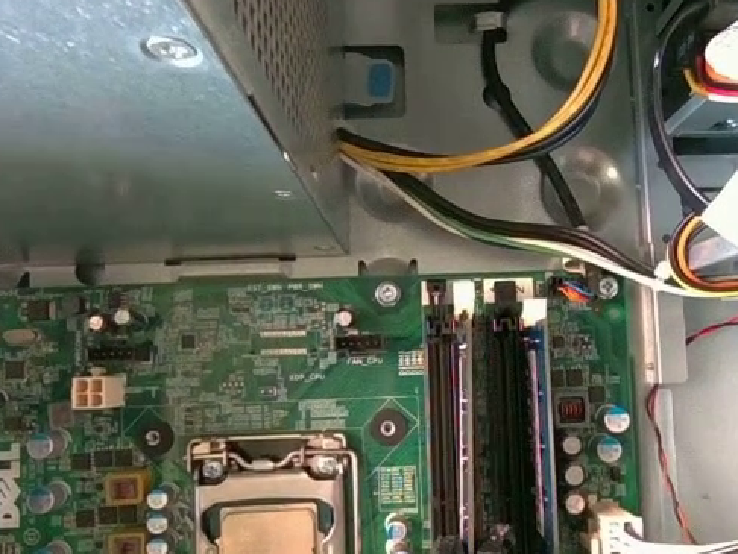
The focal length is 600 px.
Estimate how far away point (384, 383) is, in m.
0.197
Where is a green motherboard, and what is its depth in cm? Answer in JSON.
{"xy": [301, 380], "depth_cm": 19.6}
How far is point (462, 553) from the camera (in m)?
0.141
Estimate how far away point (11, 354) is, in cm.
19.3
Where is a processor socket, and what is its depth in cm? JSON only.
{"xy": [266, 553], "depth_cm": 18.6}
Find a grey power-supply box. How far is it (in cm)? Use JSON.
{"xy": [104, 105], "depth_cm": 8.4}
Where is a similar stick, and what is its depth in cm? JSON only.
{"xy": [535, 410], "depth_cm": 17.9}
